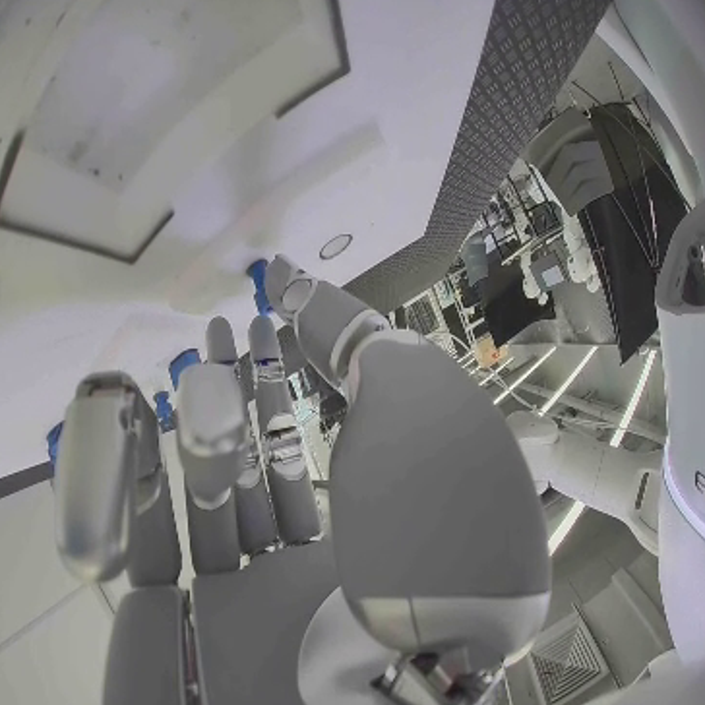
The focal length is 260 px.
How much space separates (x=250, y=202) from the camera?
0.087 metres

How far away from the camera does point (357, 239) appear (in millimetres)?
172

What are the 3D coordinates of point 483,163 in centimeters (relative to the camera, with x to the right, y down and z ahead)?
(10.1, -11.6, 17.0)

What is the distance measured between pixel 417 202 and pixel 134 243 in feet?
0.569

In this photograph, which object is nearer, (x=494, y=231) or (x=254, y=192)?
(x=254, y=192)

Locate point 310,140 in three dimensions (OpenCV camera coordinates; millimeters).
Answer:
(-13, -59, 80)

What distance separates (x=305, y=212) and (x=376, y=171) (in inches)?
1.55

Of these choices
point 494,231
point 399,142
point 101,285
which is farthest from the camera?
point 494,231

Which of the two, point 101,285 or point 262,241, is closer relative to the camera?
point 101,285

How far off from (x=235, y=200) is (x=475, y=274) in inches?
82.98

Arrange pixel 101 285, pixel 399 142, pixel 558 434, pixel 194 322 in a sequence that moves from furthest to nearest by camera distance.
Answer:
1. pixel 558 434
2. pixel 194 322
3. pixel 399 142
4. pixel 101 285

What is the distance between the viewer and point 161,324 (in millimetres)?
116

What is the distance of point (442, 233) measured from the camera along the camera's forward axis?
0.283 m

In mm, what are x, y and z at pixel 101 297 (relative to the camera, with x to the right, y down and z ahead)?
(-96, -20, 71)

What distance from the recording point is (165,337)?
0.128 meters

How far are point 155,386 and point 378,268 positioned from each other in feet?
0.750

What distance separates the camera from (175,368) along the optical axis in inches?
6.03

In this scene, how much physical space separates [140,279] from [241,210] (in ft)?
0.152

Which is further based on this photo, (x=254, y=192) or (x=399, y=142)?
(x=399, y=142)

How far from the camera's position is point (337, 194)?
117 mm

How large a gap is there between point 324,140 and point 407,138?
0.047 m

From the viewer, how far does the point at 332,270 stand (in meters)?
0.192

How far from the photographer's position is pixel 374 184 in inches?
5.06
